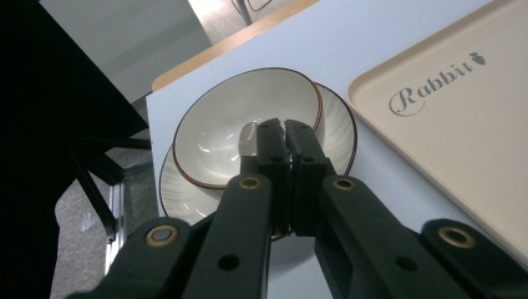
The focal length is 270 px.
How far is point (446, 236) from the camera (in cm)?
6.2
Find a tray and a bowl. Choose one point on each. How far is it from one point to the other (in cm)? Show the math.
Tray: at (441, 99), depth: about 23.6 cm
Bowl: at (272, 92), depth: about 23.1 cm
Difference in the image plane: about 14.9 cm
Depth difference = 23.6 - 23.1 = 0.5 cm
Distance = sqrt(difference in the image plane^2 + depth difference^2) = sqrt(14.9^2 + 0.5^2) = 14.9 cm
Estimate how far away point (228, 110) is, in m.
0.239
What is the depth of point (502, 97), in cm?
21.7
